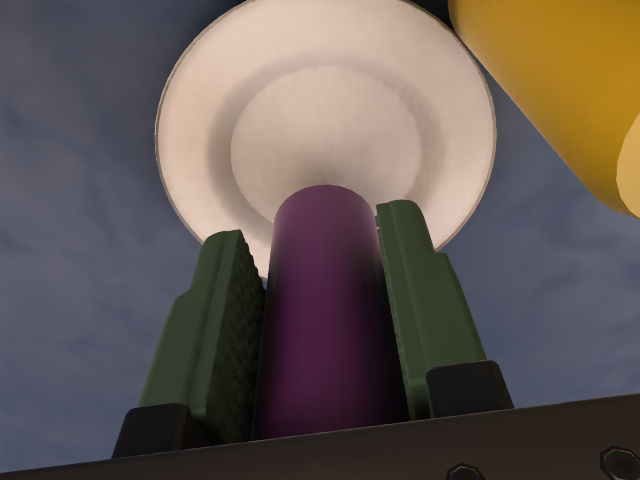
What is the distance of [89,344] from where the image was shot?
226 mm

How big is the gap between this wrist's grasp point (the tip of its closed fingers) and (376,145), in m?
0.05

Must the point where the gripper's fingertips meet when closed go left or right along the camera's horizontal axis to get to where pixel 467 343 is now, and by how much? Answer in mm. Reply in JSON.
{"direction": "right", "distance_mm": 24}

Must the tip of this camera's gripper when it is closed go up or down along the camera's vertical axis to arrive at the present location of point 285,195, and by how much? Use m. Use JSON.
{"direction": "up", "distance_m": 0.024}

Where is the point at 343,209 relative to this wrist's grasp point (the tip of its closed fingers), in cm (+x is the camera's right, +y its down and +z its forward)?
(0.6, -1.7, 0.6)

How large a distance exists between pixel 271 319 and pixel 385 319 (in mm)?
27

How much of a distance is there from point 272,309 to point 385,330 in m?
0.03

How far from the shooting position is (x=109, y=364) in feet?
0.77

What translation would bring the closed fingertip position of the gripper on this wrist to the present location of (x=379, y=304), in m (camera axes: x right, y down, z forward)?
(0.014, 0.007, -0.018)

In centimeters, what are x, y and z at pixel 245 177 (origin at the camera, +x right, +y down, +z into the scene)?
(-2.6, -2.2, 16.4)

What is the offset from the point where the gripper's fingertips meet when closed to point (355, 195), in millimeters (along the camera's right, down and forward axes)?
(10, -22, 16)

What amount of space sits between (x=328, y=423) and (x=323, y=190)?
0.08 metres

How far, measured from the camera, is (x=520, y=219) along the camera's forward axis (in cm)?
18.3

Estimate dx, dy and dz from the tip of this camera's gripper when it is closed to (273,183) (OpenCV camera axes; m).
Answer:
(-0.017, -0.028, 0.035)

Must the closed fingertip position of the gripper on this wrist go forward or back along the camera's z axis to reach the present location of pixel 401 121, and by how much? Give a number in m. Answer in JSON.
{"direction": "forward", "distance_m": 0.021}

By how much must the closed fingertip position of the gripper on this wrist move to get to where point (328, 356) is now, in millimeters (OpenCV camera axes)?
(1, 15, -36)

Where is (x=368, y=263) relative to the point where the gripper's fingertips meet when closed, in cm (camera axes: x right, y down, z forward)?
(1.2, -0.2, -0.8)

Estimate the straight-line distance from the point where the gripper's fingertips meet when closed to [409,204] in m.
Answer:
0.03

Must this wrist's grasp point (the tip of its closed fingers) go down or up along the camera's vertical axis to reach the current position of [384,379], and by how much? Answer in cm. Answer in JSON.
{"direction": "down", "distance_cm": 2.0}

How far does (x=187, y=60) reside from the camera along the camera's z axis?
134mm
